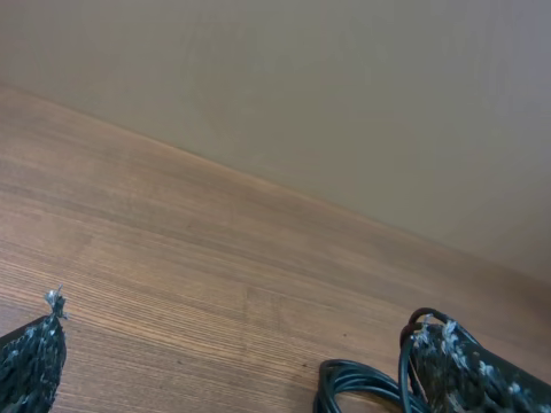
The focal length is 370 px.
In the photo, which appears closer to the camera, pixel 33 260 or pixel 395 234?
pixel 33 260

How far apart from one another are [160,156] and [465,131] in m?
0.484

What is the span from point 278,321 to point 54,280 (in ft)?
0.656

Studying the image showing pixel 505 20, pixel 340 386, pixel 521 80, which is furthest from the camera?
pixel 521 80

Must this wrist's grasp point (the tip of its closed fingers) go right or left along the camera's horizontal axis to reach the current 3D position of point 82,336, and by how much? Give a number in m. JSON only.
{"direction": "left", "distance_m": 0.131}

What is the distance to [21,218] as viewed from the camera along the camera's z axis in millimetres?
323

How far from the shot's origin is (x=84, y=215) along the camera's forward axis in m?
0.365

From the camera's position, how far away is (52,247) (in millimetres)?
312

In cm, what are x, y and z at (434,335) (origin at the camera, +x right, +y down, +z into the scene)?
(3.9, 3.2, 9.3)

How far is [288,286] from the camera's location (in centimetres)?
41.0

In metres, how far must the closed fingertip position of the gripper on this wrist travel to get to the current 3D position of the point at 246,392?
0.211

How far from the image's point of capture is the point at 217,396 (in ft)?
0.869

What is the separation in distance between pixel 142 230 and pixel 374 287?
29.5 centimetres

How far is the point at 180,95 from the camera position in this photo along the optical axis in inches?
22.06

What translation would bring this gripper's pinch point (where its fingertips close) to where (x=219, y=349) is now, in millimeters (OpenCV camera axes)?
(-38, 82, 205)

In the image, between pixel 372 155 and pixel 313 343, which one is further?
pixel 372 155

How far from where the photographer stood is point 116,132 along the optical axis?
546 millimetres

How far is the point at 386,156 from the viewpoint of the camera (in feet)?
2.074

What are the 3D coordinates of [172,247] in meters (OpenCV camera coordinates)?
(-0.108, 0.043, 0.383)

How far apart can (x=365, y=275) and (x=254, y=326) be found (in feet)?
0.702

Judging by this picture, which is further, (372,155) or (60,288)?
(372,155)

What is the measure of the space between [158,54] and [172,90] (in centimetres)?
5.3

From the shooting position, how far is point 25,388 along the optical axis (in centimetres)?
7.7

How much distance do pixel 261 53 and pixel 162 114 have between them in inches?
6.96

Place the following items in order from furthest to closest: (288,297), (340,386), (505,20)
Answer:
(505,20) > (288,297) > (340,386)

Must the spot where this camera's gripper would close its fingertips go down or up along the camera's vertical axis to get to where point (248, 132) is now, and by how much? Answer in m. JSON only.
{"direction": "up", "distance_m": 0.152}

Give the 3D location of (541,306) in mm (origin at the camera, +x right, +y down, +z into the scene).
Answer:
(454, 172, 667)
